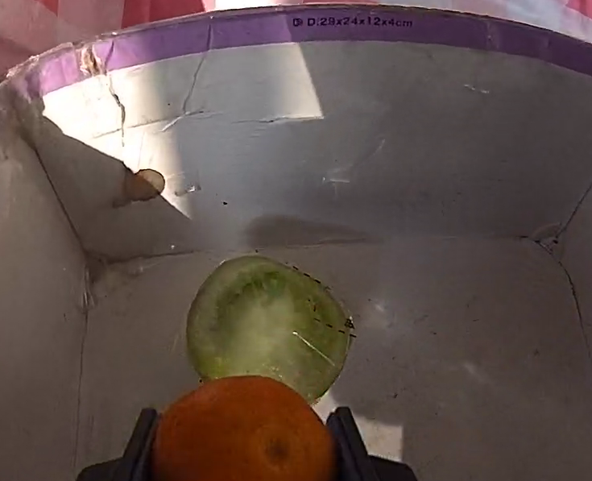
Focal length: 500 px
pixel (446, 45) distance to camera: 161 millimetres
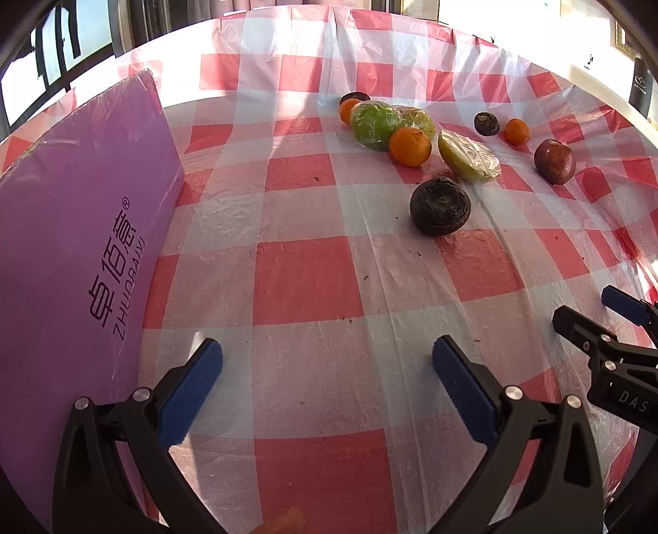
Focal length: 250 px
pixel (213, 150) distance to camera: 241 millimetres
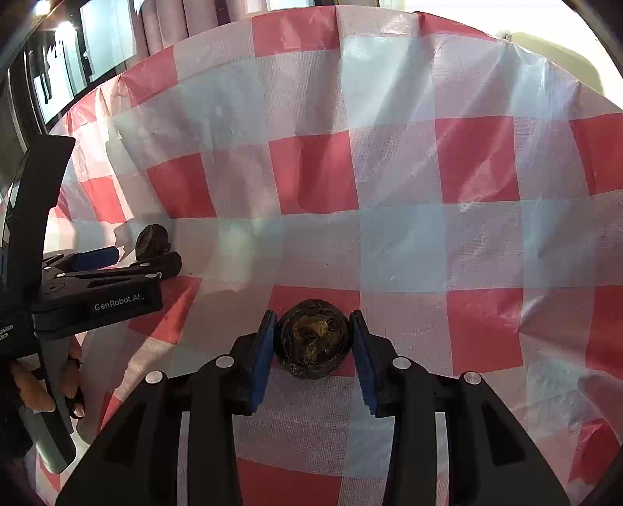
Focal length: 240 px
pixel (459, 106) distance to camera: 99 millimetres
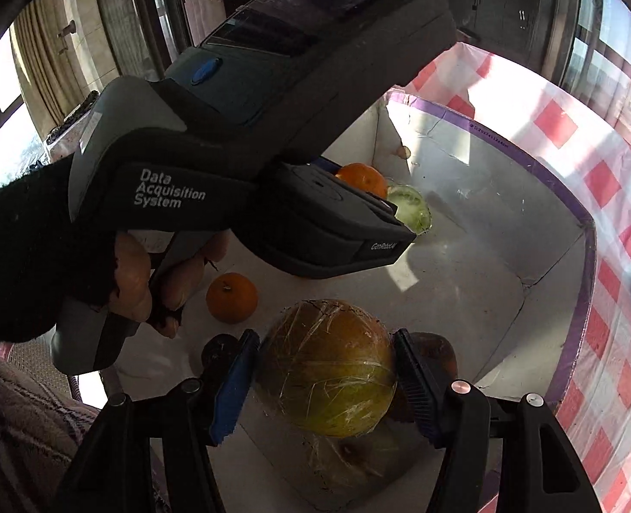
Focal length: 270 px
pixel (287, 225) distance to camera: 65 millimetres
